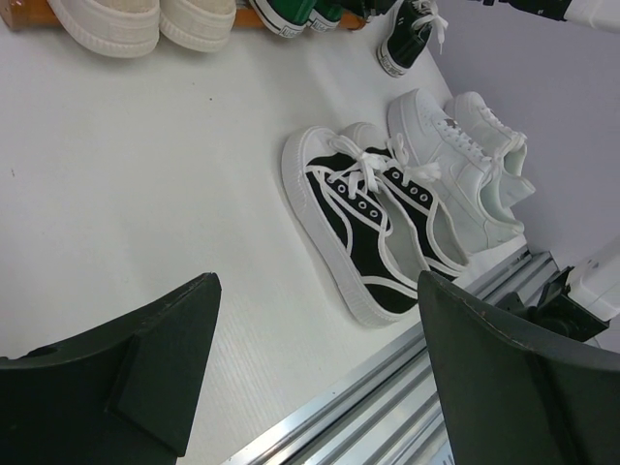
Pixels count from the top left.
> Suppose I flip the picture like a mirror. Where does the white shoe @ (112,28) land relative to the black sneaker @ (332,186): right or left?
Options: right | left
right
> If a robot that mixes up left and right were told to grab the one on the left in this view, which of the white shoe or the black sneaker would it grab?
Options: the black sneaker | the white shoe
the black sneaker
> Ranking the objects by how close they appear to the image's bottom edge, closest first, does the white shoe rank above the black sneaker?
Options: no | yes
no
